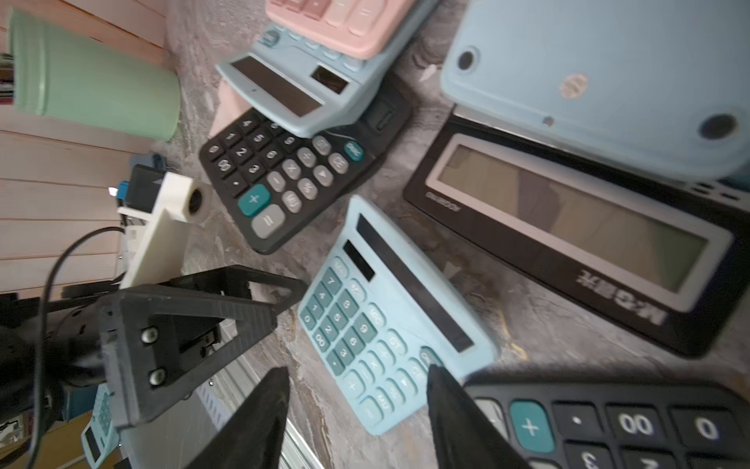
Prompt: How far does the TCP still need to travel forward to reach the level of the black calculator located at column 277, row 174?
Response: Roughly 12.5 centimetres ahead of the tips.

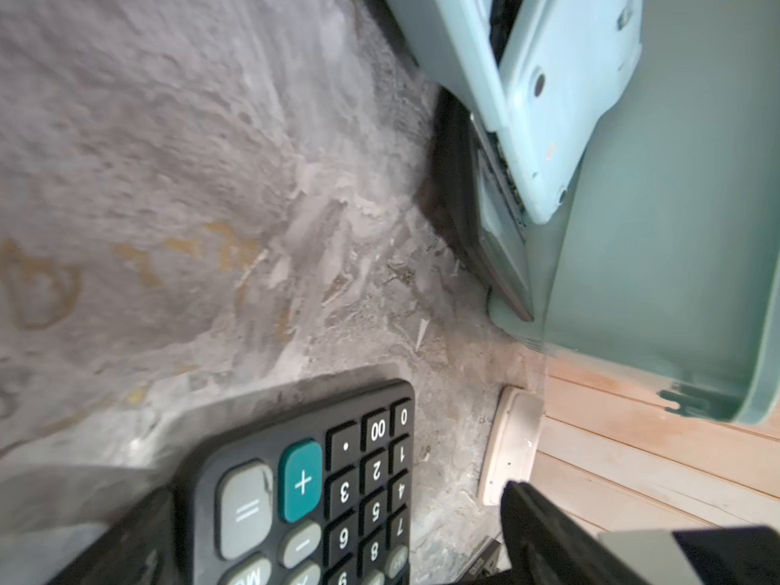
Prompt: How far does the TCP still need to travel forward to reach the level of the calculator located at column 294, row 491?
Response: Roughly 1.3 centimetres ahead of the tips.

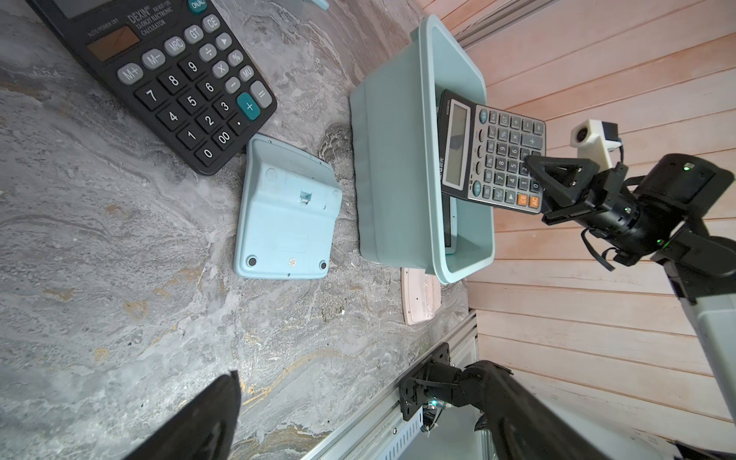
Prompt: How far does the TCP still need to travel forward to reach the level of the pale teal storage box located at column 395, row 99?
Response: Roughly 28.9 centimetres ahead of the tips.

